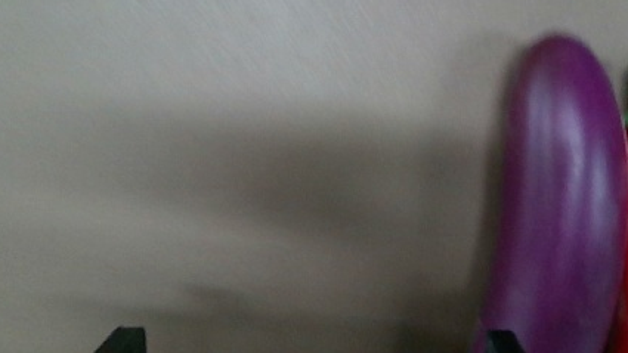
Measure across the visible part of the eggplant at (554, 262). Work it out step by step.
Actual span ~ 4.0 cm
Endpoints: (495, 251), (621, 276)
Span in pixels = sqrt((621 - 495)**2 + (276 - 251)**2) = 128 px
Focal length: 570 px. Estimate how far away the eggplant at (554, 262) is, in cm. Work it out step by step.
Distance from the camera = focal length * actual span / span in pixels = 570 * 4.0 / 128 = 17.8 cm
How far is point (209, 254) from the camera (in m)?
0.20
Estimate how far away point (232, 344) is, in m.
0.20
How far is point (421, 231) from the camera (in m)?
0.21
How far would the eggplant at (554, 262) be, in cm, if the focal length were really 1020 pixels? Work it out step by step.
Distance from the camera = focal length * actual span / span in pixels = 1020 * 4.0 / 128 = 31.9 cm
